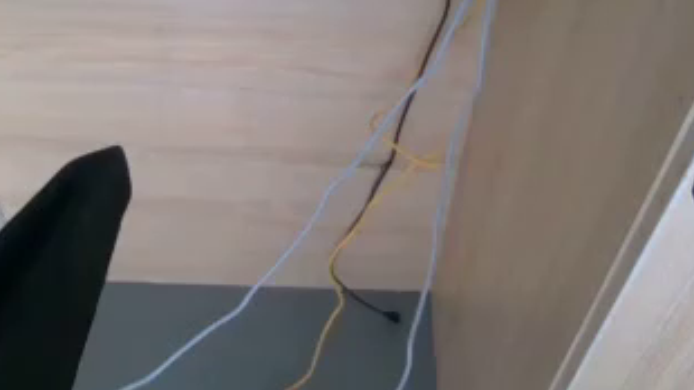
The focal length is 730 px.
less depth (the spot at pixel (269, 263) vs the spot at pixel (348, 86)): The spot at pixel (348, 86)
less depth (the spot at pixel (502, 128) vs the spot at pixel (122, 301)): The spot at pixel (502, 128)
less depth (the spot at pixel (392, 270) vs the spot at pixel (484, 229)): The spot at pixel (484, 229)
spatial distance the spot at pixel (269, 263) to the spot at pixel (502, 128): 0.6 m
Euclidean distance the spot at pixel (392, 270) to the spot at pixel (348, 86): 0.4 m
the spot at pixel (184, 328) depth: 1.3 m
